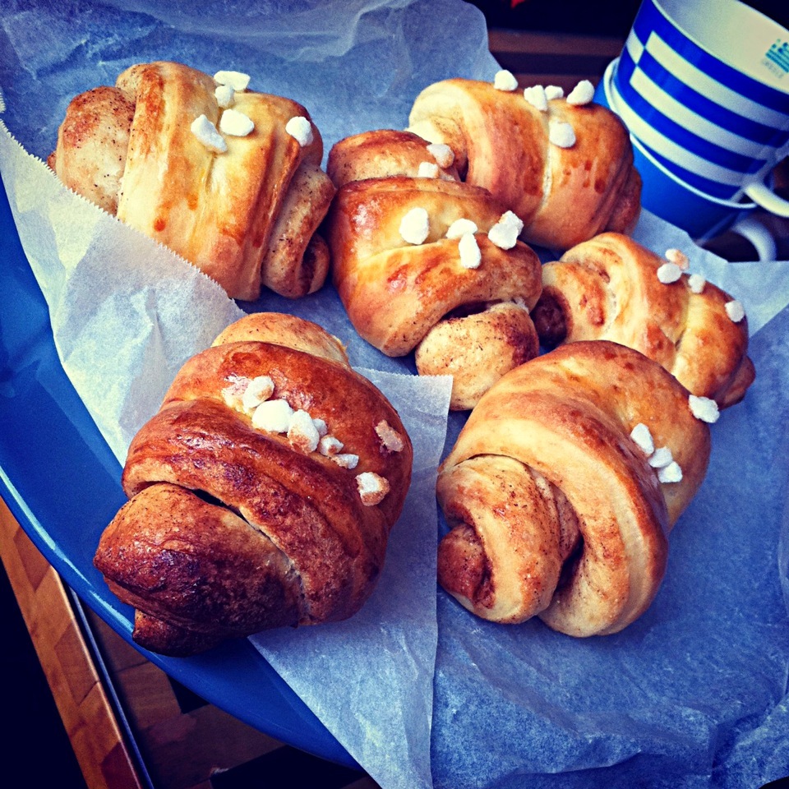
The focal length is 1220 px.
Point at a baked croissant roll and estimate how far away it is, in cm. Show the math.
Pixel: (257, 491)
Endpoints: (156, 651), (343, 350)
Size in pixels = sqrt((343 - 156)**2 + (651 - 350)**2) = 354 px
Actual size ~ 9.5 cm
Depth = focal length * actual size / size in pixels = 1220 * 9.5 / 354 = 32.7 cm
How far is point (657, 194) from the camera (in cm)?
48.1
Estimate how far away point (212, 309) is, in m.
0.38
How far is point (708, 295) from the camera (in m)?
0.42
